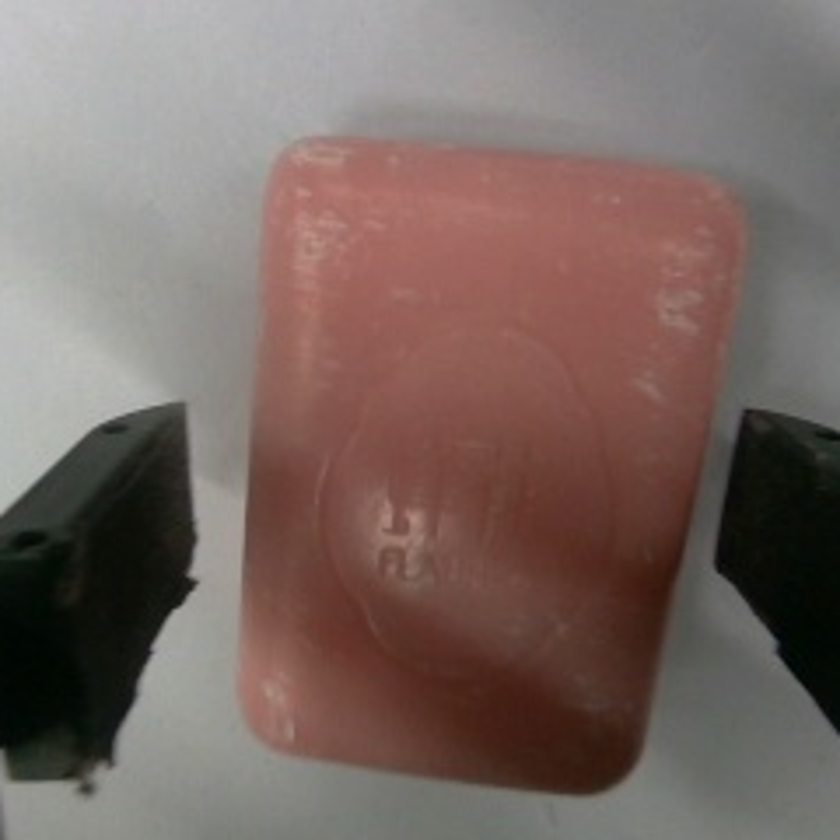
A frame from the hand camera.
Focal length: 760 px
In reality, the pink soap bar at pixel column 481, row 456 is 0.051 metres wide.
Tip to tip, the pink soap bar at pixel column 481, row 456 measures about 0.075 metres.
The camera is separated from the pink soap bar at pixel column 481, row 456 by 0.085 metres.
